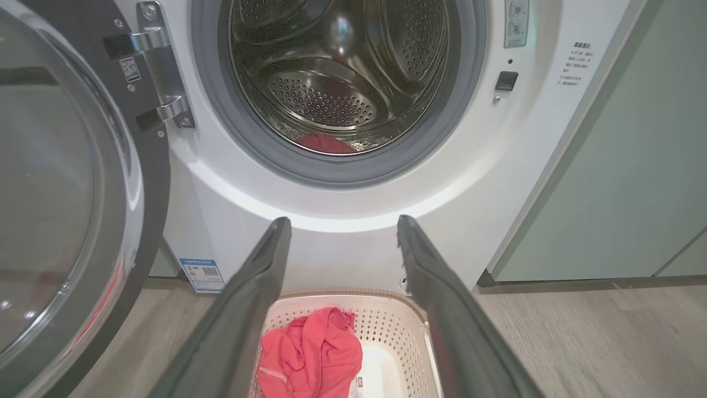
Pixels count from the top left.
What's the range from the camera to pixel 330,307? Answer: Roughly 19.1 in
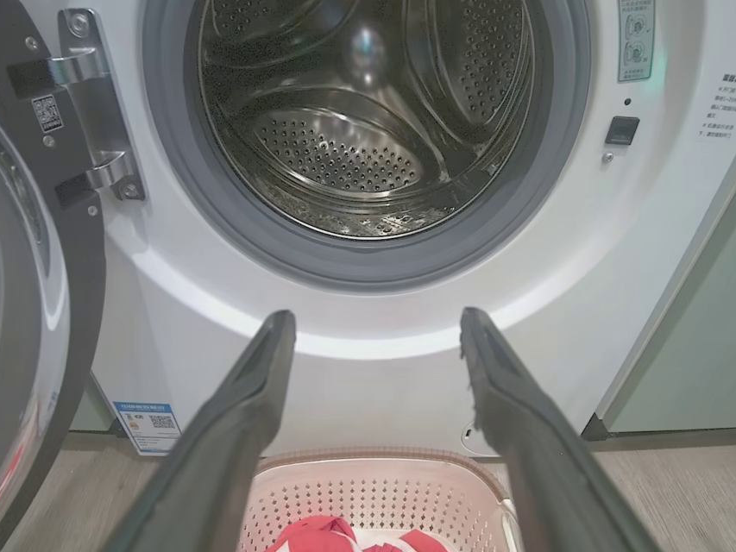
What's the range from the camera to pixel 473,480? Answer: Roughly 18.0 in
